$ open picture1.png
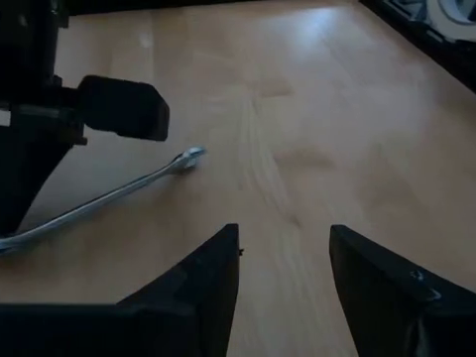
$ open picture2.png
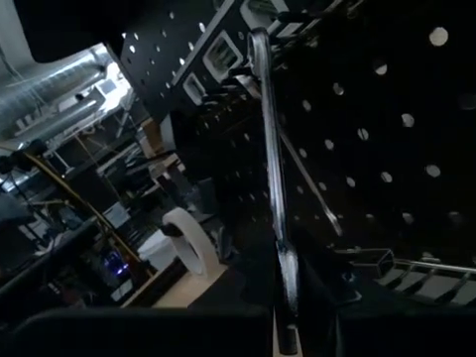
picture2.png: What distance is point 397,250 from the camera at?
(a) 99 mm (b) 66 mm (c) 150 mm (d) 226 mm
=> d
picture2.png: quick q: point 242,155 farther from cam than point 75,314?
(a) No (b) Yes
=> b
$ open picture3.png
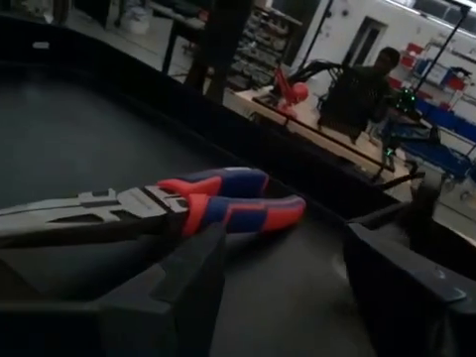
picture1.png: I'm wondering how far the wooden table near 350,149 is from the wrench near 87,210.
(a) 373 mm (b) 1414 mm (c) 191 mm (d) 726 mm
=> c
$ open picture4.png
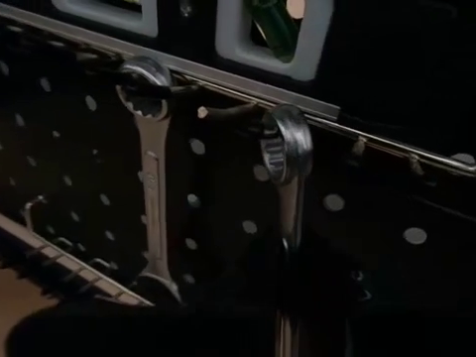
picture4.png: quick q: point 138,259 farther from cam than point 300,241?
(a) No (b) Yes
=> b
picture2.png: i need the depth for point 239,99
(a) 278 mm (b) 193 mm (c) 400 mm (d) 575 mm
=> a
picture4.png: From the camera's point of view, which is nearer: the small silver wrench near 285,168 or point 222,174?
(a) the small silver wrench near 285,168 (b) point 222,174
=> a
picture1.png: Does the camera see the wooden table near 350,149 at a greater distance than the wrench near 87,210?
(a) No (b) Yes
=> b
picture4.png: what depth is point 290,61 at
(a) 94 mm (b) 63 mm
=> a
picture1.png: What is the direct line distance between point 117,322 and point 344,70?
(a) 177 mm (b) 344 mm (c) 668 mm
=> b
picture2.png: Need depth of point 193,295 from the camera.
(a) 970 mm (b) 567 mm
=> b
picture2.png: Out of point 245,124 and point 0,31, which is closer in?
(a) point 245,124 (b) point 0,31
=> a
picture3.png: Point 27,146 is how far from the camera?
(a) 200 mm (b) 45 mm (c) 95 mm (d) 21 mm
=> a
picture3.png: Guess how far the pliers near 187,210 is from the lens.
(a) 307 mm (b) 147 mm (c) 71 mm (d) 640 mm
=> b
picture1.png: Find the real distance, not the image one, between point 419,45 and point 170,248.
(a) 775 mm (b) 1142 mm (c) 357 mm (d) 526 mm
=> c
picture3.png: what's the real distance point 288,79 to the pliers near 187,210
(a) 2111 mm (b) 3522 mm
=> a
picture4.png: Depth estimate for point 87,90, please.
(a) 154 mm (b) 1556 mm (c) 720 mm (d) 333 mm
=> a
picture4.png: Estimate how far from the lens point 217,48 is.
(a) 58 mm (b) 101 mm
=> b
